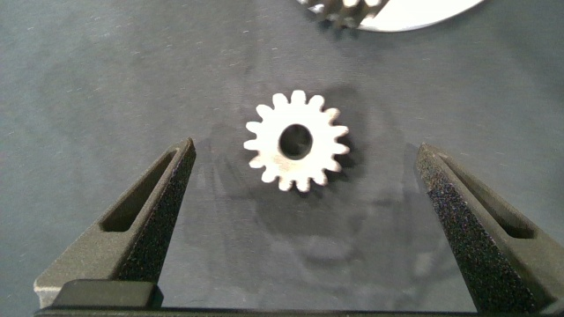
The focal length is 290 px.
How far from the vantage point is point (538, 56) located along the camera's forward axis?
14.0 cm

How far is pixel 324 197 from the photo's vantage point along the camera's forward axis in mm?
149

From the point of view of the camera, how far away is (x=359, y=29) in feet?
0.455

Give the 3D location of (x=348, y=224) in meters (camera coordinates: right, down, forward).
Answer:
(0.035, 0.035, 0.151)

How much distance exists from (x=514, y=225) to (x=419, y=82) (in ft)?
0.270

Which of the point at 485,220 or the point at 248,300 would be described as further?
the point at 248,300

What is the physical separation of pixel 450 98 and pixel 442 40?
0.029 meters

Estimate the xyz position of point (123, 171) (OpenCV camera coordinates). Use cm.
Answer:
(-8.2, 0.7, 14.8)

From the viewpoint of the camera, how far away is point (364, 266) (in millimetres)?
153

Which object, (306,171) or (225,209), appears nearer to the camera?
(306,171)

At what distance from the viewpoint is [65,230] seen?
0.152 metres

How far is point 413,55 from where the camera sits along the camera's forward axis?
140mm

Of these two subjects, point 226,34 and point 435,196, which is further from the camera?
point 226,34

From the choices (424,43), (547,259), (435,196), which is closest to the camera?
(547,259)

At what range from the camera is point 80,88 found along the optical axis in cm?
14.3

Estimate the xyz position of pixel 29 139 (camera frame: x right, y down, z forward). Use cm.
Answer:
(-13.1, -1.0, 14.7)

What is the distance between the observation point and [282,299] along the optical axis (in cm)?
15.6

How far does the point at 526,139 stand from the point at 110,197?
8.56 inches

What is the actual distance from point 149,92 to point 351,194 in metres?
0.115

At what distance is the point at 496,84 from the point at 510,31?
26 millimetres

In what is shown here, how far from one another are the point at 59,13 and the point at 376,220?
0.190 m

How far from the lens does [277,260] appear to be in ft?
0.503

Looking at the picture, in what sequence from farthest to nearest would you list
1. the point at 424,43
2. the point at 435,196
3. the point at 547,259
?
the point at 424,43
the point at 435,196
the point at 547,259
